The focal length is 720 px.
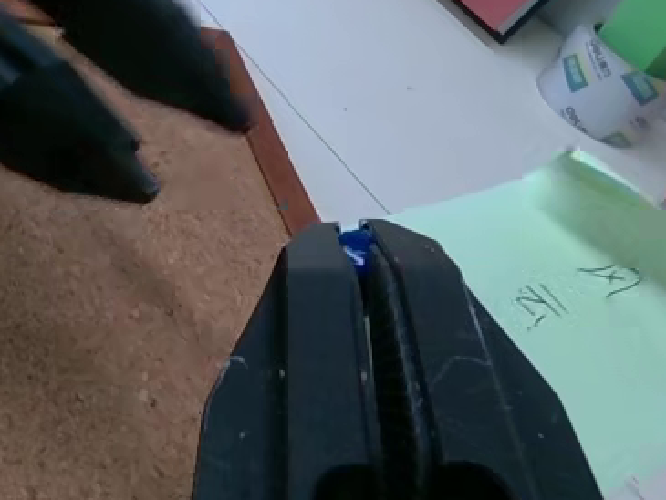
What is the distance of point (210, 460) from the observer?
0.062 m

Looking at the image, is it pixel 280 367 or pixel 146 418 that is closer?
pixel 280 367

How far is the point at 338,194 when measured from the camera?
14.30 inches

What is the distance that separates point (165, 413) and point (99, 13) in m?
0.122

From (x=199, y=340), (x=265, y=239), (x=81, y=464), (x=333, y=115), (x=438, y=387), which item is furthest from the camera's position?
(x=333, y=115)

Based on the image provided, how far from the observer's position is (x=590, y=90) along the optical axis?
1.854 feet

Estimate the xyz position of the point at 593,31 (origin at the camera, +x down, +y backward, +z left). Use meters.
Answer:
(-0.175, -0.572, -0.209)

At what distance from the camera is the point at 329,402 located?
64mm

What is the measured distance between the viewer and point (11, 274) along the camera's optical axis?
22.9cm

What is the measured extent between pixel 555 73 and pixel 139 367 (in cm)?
47.2

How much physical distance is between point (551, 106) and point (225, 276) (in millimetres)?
397

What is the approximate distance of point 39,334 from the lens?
0.220 m

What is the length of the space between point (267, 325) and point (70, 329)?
17.2 cm

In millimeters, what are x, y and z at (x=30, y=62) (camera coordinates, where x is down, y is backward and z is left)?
(-38, -139, 62)

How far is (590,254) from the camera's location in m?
0.190

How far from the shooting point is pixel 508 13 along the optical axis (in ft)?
1.976

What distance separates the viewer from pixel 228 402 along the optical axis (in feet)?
0.216

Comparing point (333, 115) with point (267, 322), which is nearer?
point (267, 322)

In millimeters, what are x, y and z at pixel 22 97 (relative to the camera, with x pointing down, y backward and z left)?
(-31, -138, 63)

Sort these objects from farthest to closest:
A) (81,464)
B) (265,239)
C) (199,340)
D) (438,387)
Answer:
(265,239) > (199,340) > (81,464) > (438,387)

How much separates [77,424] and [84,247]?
7.0cm

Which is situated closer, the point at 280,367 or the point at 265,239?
the point at 280,367

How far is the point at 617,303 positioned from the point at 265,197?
182mm
